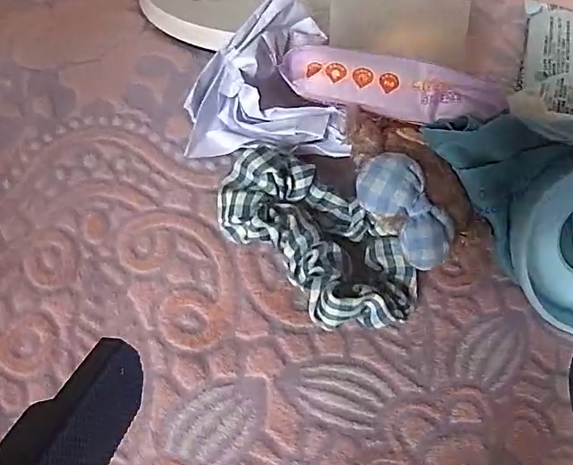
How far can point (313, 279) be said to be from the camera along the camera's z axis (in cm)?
18.0

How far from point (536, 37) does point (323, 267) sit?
0.650ft

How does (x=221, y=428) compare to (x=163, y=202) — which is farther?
(x=163, y=202)

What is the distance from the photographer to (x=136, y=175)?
0.22m

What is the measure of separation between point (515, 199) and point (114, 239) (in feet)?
0.48

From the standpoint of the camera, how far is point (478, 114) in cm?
18.5

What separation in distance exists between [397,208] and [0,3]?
0.952ft

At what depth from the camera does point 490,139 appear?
0.18 m

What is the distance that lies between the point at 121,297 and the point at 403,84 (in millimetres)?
124

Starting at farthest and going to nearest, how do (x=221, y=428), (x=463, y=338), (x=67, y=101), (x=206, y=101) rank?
(x=67, y=101) > (x=206, y=101) > (x=463, y=338) > (x=221, y=428)

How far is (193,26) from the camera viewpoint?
254 millimetres

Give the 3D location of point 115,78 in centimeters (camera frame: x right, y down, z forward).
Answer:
(-8.4, -7.3, 25.0)

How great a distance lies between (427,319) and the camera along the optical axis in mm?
192

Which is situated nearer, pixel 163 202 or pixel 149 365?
pixel 149 365

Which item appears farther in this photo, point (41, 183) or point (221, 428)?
point (41, 183)

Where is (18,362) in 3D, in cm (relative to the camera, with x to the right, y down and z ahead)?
(-9.3, 4.5, 16.9)

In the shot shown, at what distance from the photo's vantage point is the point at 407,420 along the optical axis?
0.17 m

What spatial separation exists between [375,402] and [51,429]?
0.385 ft

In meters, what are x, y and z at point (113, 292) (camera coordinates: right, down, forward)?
(-0.062, 0.022, 0.189)

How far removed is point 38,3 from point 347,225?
240 millimetres

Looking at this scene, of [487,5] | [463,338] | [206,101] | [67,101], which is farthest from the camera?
[487,5]

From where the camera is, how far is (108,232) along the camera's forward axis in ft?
0.66

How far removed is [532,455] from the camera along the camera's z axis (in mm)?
163
